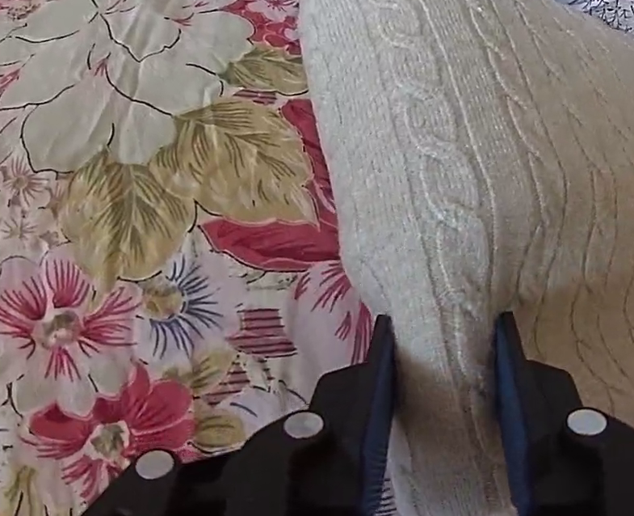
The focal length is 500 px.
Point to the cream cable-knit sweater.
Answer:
(530, 136)

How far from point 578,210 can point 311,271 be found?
81 millimetres

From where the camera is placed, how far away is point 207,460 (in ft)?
0.259

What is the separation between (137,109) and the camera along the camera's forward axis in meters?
0.145

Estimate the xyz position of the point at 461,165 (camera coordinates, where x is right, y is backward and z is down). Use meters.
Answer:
(0.034, -0.114, -0.022)

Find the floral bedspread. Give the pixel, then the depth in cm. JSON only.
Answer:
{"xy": [45, 136], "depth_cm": 13.0}

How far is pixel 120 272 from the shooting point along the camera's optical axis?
0.124m

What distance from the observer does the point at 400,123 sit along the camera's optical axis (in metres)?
0.116

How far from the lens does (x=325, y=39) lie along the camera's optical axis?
5.46 inches

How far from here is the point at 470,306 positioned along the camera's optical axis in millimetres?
105

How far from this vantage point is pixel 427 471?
0.097 m

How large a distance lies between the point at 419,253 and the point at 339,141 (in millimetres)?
38

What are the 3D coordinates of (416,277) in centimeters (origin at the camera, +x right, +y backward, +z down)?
(2.1, -10.6, 0.4)

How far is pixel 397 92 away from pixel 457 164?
2.4 centimetres

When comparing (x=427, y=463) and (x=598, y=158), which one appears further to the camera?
(x=598, y=158)

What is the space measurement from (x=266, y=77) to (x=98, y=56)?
0.204ft

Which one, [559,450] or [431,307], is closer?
[559,450]

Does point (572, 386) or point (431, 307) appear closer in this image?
point (572, 386)

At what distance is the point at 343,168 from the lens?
0.123 metres
